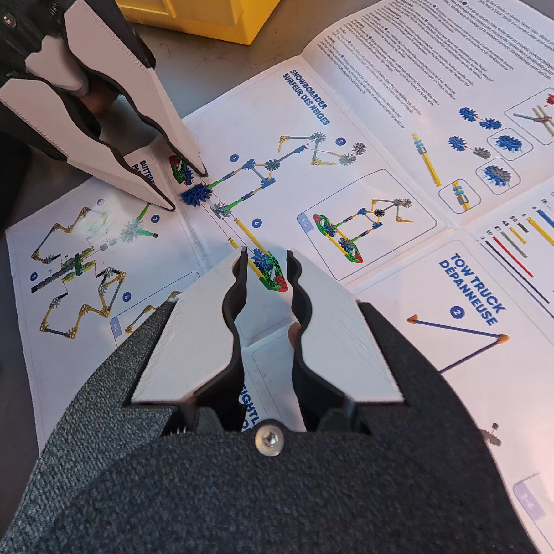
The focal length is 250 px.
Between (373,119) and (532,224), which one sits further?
(373,119)

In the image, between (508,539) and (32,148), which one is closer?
(508,539)

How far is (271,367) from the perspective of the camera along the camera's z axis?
0.478 ft

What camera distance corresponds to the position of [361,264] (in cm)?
15.3

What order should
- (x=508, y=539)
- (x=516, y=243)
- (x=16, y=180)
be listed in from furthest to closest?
(x=16, y=180), (x=516, y=243), (x=508, y=539)

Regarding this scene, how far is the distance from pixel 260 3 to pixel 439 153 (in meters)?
0.189

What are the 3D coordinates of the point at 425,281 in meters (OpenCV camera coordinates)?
(0.084, 0.003, 0.145)

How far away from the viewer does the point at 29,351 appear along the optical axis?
0.571 ft

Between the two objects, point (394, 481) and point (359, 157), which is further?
point (359, 157)

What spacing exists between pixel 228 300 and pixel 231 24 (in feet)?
0.725

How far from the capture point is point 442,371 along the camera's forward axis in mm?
132

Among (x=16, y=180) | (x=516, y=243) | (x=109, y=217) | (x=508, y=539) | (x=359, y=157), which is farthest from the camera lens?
(x=16, y=180)

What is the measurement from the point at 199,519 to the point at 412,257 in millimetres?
151

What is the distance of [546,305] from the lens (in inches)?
5.23

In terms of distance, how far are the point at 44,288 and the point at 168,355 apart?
0.606 ft

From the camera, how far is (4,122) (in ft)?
0.444

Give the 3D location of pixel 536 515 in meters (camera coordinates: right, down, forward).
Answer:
(0.112, 0.103, 0.112)

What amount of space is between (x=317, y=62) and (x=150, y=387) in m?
0.250

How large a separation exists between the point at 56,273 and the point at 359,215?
0.742 ft

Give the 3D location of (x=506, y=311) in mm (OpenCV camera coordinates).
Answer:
(119, 18, 135)

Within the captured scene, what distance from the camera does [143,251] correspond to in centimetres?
18.1

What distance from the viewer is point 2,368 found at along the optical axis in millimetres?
174

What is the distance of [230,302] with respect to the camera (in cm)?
9.8
